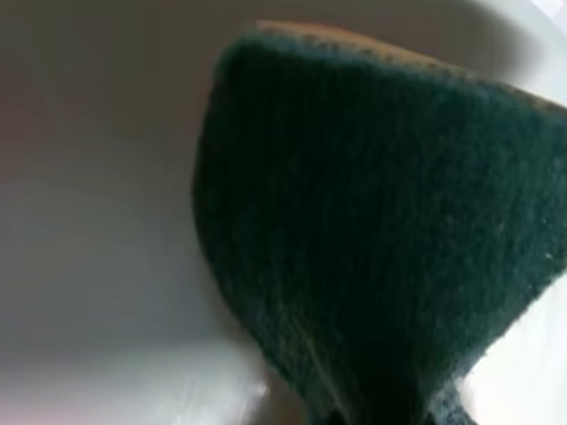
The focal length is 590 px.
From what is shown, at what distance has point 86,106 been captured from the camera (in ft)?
0.355

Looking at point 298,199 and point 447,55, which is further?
point 447,55

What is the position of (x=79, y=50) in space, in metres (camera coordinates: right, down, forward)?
(-0.033, -0.027, 0.106)

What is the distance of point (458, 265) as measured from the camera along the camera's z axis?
0.084m

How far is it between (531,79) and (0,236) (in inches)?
4.09

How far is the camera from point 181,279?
115 millimetres

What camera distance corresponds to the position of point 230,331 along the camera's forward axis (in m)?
0.118

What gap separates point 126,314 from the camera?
115 millimetres

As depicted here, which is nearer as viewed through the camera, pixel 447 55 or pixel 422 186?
pixel 422 186

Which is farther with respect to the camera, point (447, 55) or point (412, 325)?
point (447, 55)

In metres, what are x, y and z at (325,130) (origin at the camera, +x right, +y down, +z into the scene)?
(0.006, -0.012, 0.087)

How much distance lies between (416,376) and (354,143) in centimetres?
3.5

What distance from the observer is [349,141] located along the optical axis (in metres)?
0.086

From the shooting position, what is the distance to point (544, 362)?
13.1 cm

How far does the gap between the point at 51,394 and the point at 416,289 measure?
0.240 feet

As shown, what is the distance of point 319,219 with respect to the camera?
0.289 ft

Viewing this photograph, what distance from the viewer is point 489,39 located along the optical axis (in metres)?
0.114

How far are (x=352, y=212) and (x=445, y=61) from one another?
0.153 ft

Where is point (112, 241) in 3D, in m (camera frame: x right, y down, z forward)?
(-0.030, 0.005, 0.112)

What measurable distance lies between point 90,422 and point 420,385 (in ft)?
0.224
